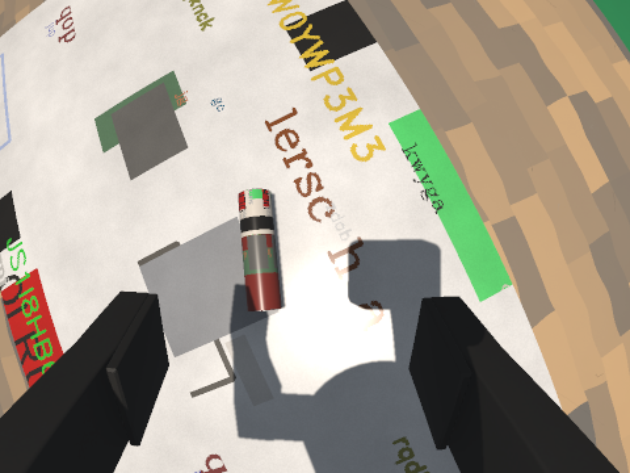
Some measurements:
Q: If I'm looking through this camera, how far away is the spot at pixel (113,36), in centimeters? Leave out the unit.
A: 20.9
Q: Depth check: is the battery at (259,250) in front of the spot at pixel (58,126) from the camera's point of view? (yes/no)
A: Yes.
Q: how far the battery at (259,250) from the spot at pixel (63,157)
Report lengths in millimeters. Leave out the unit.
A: 132
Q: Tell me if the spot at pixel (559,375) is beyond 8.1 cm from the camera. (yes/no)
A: Yes.
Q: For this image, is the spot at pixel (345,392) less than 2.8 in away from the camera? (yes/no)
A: No.
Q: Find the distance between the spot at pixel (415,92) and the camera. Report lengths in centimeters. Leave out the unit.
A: 18.4
